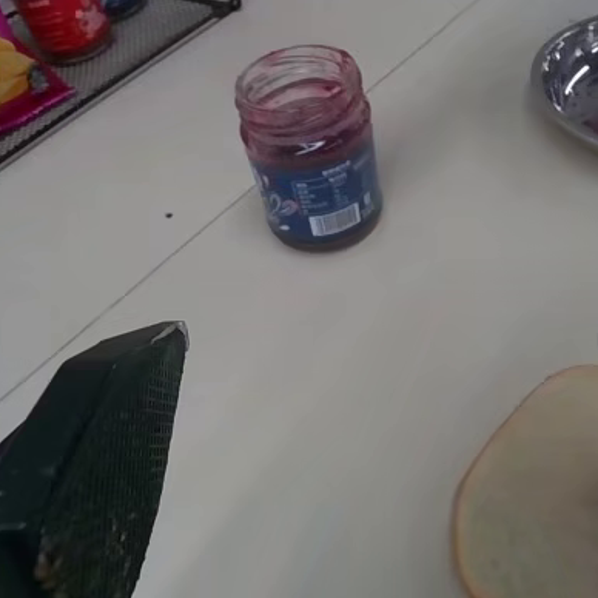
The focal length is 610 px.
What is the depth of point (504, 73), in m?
0.367
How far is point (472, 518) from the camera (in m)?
0.197
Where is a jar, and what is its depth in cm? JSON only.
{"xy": [307, 144], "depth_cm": 24.7}
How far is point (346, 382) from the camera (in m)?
0.247
